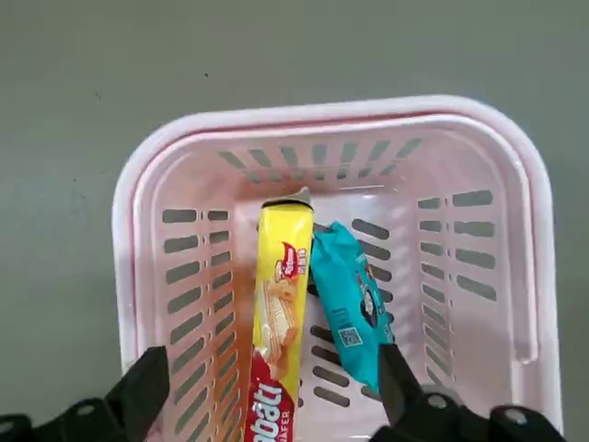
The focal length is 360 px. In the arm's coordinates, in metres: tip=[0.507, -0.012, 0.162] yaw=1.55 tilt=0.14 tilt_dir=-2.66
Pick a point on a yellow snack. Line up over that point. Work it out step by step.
Yellow snack: at (277, 318)
Spot straight below the gripper: (288, 312)
Error right in the image ~ -0.007 m
Error up in the image ~ -0.003 m
Image right, in the arm's axes = (cos(yaw), sin(yaw)) = (cos(1.55), sin(1.55)) = (0.021, 1.000)
Image up, in the arm's axes = (-sin(yaw), cos(yaw)) = (-1.000, 0.021)
Move = error right * image right + error up * image up = -0.007 * (0.021, 1.000) + (-0.003) * (-1.000, 0.021) = (0.003, -0.007) m
Goal = tip + move = (0.507, -0.012) + (0.003, -0.007) = (0.510, -0.019) m
Distance to move = sqrt(0.003**2 + (-0.007)**2) = 0.008 m
Lined up to begin with (within 0.02 m)? 0.008 < 0.02, so yes
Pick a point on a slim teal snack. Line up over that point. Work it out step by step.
Slim teal snack: at (355, 308)
Spot straight below the gripper: (288, 312)
Error right in the image ~ 0.044 m
Error up in the image ~ -0.008 m
Image right, in the arm's axes = (cos(yaw), sin(yaw)) = (cos(1.55), sin(1.55)) = (0.021, 1.000)
Image up, in the arm's axes = (-sin(yaw), cos(yaw)) = (-1.000, 0.021)
Move = error right * image right + error up * image up = 0.044 * (0.021, 1.000) + (-0.008) * (-1.000, 0.021) = (0.009, 0.044) m
Goal = tip + move = (0.507, -0.012) + (0.009, 0.044) = (0.516, 0.032) m
Distance to move = sqrt(0.009**2 + 0.044**2) = 0.045 m
Lined up to begin with (within 0.02 m)? 0.045 >= 0.02, so no
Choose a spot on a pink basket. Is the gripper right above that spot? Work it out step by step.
Pink basket: at (325, 110)
Spot straight below the gripper: (288, 312)
Error right in the image ~ 0.022 m
Error up in the image ~ 0.104 m
Image right, in the arm's axes = (cos(yaw), sin(yaw)) = (cos(1.55), sin(1.55)) = (0.021, 1.000)
Image up, in the arm's axes = (-sin(yaw), cos(yaw)) = (-1.000, 0.021)
Move = error right * image right + error up * image up = 0.022 * (0.021, 1.000) + 0.104 * (-1.000, 0.021) = (-0.104, 0.024) m
Goal = tip + move = (0.507, -0.012) + (-0.104, 0.024) = (0.403, 0.012) m
Distance to move = sqrt((-0.104)**2 + 0.024**2) = 0.107 m
Lined up (within 0.02 m)? 0.107 >= 0.02, so no
